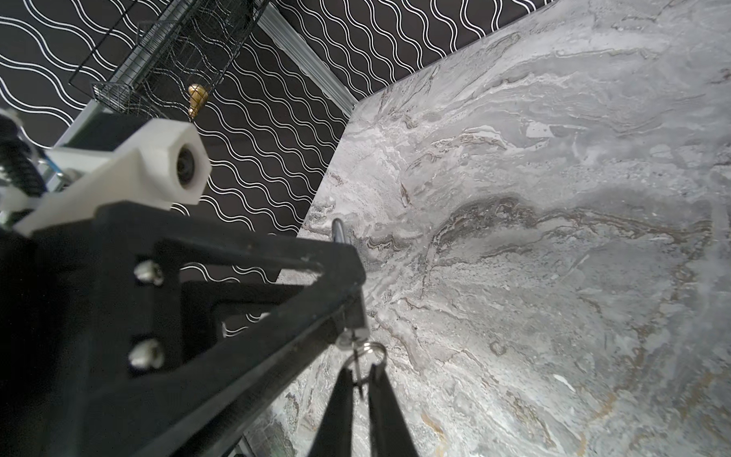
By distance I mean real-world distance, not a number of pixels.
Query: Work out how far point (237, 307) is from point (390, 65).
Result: ~661 mm
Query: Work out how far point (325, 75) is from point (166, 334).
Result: ~765 mm
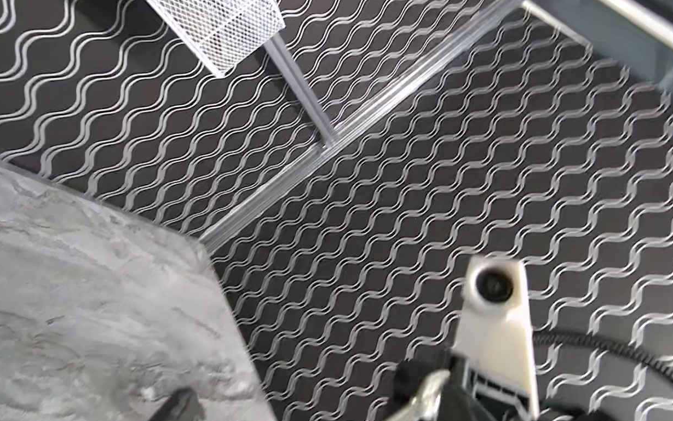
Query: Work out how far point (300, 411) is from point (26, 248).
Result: ~549 mm
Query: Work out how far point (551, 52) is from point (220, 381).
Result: ~897 mm
